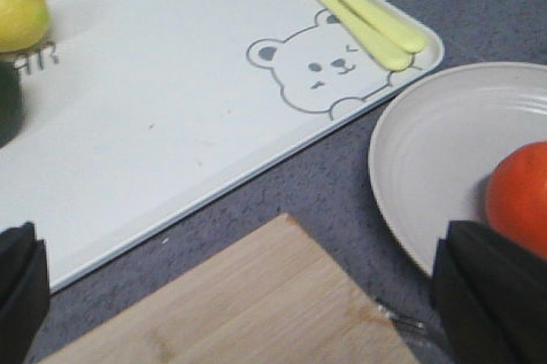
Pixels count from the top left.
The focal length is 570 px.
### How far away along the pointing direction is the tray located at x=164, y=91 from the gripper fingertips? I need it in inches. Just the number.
11.4

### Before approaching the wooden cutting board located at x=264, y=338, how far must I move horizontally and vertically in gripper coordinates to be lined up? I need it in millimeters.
13 right and 115 down

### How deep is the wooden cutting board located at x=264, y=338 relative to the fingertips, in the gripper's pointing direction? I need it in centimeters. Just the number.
12.0

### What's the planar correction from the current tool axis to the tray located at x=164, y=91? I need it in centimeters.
5.0 left and 4.3 down

